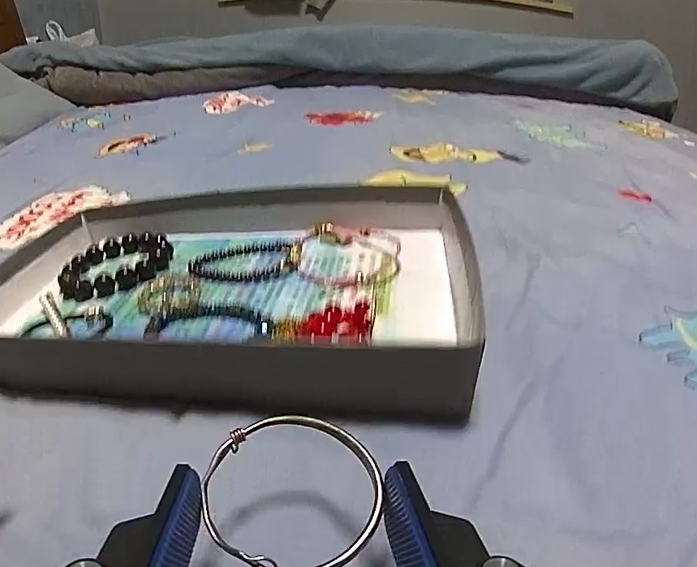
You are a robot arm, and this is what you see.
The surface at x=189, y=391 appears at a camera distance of 19.6 centimetres.
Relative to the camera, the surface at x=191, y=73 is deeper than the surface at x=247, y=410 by 94.1 centimetres.
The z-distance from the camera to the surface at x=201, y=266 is 32.5 centimetres.
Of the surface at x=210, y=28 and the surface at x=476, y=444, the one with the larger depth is the surface at x=210, y=28.
